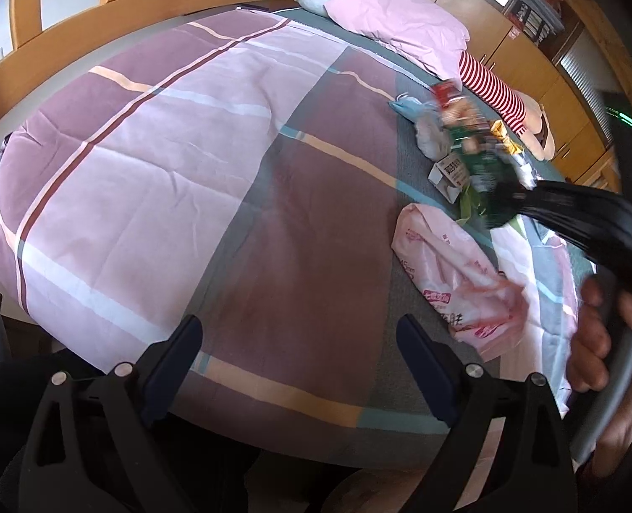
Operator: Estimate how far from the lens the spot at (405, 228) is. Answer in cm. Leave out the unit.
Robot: 19.0
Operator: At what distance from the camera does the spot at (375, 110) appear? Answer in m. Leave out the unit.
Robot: 0.299
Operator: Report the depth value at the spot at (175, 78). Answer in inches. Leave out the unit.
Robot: 8.1
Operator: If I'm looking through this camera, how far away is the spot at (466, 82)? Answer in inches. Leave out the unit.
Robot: 27.3
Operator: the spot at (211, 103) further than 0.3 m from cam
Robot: No.
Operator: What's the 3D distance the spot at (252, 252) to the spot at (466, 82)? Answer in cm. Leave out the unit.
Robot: 105.6
